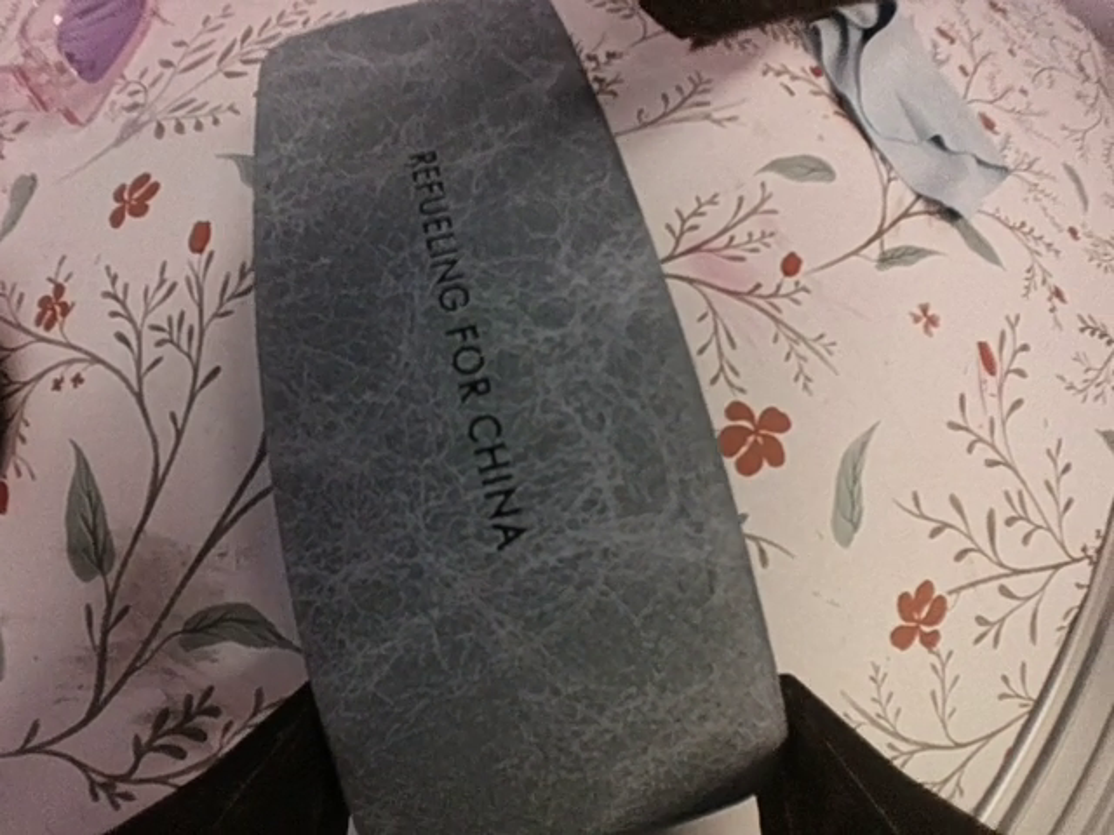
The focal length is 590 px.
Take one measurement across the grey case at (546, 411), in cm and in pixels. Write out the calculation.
True size ≈ 6.2 cm
Edges: (274, 476), (695, 377)
Size in the image = √((695 − 274)² + (476 − 377)²) = 432 px
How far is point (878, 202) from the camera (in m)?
0.152
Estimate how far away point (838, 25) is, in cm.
16.5
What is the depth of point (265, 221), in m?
0.089
